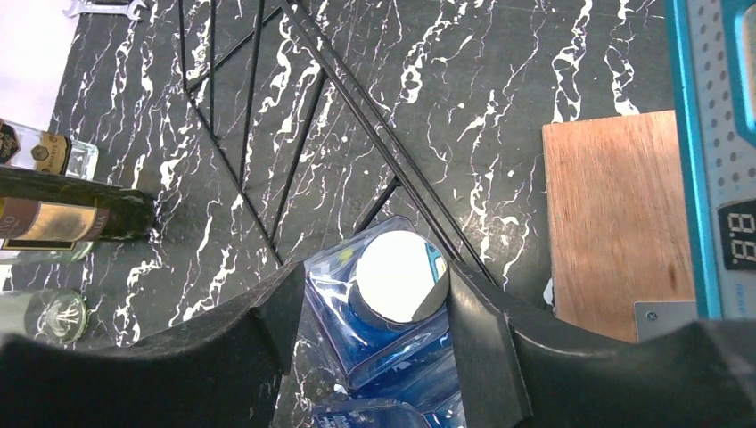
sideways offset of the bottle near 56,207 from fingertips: 33.0 cm to the left.
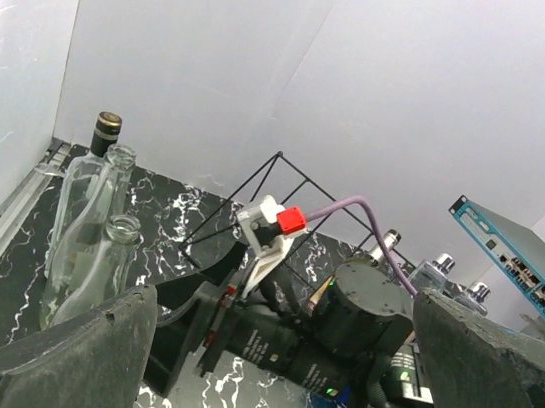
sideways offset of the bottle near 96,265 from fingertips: 17.1 cm to the left.
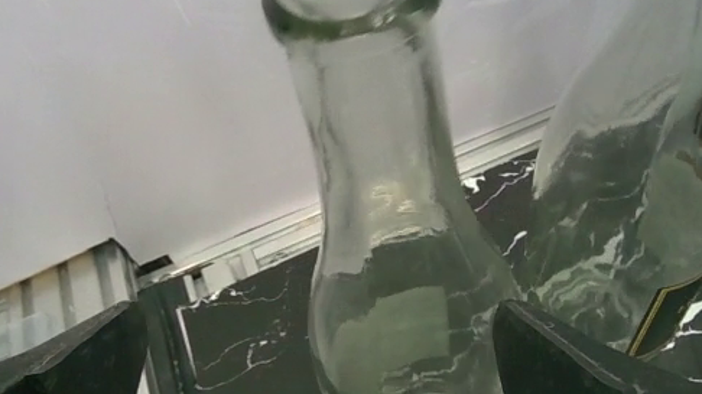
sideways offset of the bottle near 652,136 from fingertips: 11.1 cm to the right.
